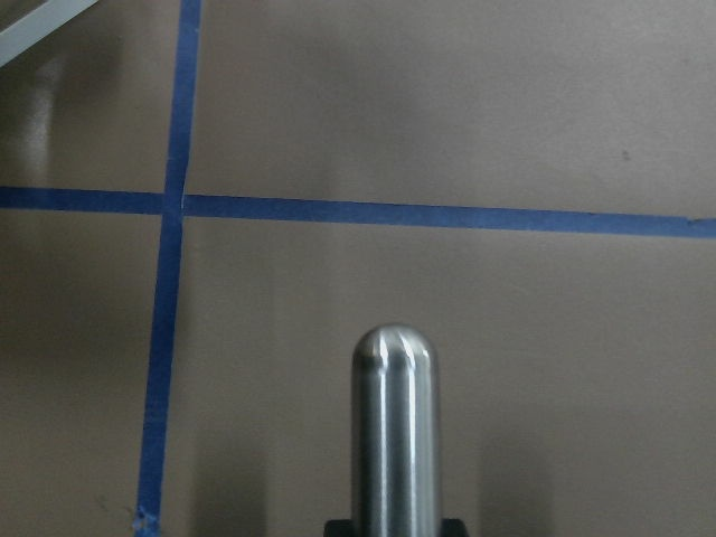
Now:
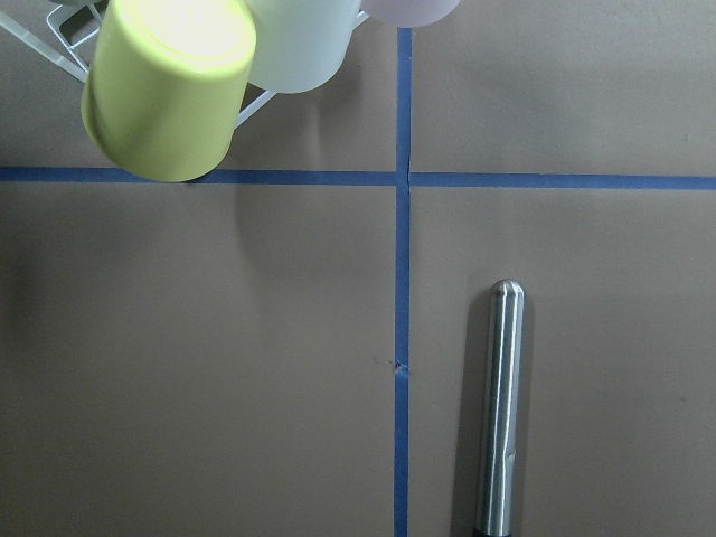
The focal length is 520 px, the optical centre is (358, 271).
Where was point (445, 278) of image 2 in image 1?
[232, 365]
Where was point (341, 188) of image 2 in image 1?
[74, 216]
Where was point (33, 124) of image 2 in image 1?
out of view
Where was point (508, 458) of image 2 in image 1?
out of view
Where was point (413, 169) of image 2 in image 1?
[191, 190]
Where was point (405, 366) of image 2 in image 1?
[153, 518]
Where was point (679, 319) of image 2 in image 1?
[629, 447]
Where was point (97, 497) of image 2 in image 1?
out of view
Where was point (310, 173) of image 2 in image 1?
[27, 192]
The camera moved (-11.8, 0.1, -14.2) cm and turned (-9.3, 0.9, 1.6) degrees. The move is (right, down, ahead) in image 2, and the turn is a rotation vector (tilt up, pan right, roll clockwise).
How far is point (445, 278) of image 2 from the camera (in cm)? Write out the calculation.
Match in image 1: (232, 365)
Lens distortion: small
Corrected for the turn = (232, 365) rotated by (9.3, -0.9, -1.6) degrees = (227, 283)
Parallax in x = 227 − 445 = -218 px
Pixels from centre = 227 − 358 = -131 px
Depth = (focal length × move right − pixels from centre × move ahead) ÷ parallax = (520 × (-11.8) − (-131) × (-14.2)) ÷ (-218) = (-6136 − 1860.2) ÷ (-218) = -7996.2 ÷ (-218) = 36.7 cm
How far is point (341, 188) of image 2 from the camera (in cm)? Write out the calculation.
Match in image 1: (74, 216)
Lens distortion: small
Corrected for the turn = (74, 216) rotated by (9.3, -0.9, -1.6) degrees = (52, 136)
Parallax in x = 52 − 341 = -289 px
Pixels from centre = 52 − 358 = -306 px
Depth = (focal length × move right − pixels from centre × move ahead) ÷ parallax = (520 × (-11.8) − (-306) × (-14.2)) ÷ (-289) = (-6136 − 4345.2) ÷ (-289) = -10481.2 ÷ (-289) = 36.3 cm
